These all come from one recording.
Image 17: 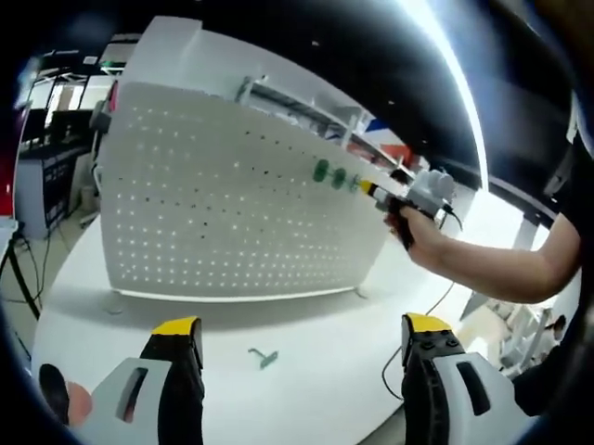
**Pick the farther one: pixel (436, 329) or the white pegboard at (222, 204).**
The white pegboard at (222, 204).

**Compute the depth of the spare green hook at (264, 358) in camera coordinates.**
28.7 cm.

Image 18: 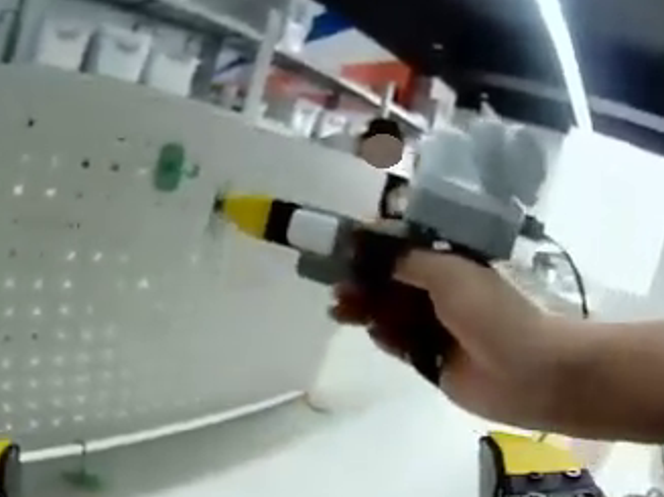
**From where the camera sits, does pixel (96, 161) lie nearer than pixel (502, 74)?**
Yep.

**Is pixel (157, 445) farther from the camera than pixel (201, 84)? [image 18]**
Nope.

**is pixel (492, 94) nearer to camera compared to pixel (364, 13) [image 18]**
Nope.

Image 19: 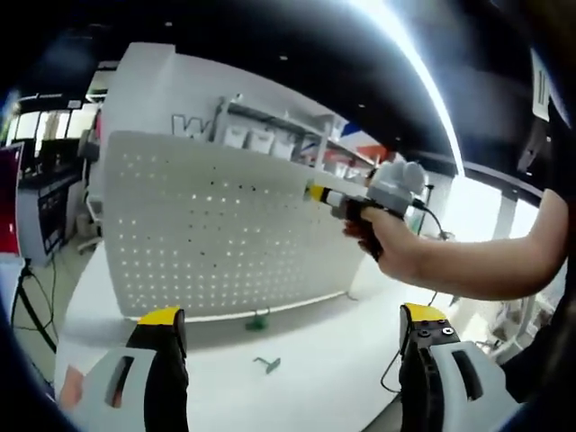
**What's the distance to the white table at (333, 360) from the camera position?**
33.8 cm.

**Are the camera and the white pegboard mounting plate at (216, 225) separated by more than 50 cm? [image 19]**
Nope.

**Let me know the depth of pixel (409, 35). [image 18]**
396.7 cm.

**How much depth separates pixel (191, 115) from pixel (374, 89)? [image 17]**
219.2 cm.

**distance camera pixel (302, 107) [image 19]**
284.5 cm.

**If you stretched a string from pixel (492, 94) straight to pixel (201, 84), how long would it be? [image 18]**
378.9 cm.

